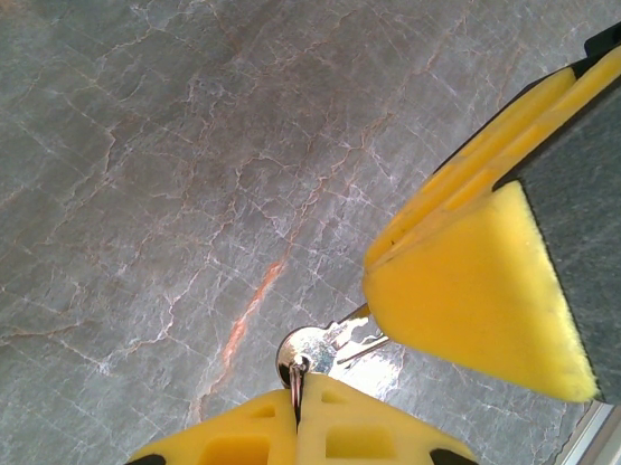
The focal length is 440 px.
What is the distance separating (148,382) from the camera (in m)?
0.179

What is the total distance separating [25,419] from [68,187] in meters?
0.092

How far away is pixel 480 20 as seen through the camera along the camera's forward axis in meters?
0.302

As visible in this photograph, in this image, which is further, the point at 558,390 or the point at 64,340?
the point at 64,340

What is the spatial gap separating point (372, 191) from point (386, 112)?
5.0 cm

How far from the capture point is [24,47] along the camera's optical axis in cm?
18.2

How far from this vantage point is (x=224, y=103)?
215 mm

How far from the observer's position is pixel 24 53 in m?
0.182

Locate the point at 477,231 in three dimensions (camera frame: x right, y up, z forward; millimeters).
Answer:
(24, 0, 65)

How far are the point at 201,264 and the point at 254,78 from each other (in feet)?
0.325

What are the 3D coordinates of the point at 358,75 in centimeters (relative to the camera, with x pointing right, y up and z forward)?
(2.7, 8.9, 25.1)

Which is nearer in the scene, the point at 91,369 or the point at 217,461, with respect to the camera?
the point at 217,461

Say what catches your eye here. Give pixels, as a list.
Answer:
- key (319, 345)

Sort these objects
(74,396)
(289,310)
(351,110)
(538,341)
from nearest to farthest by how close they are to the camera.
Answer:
(538,341), (74,396), (289,310), (351,110)

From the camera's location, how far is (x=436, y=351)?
0.263ft

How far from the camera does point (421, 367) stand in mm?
234

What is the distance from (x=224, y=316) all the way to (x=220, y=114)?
0.319ft

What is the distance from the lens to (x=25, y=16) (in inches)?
7.26
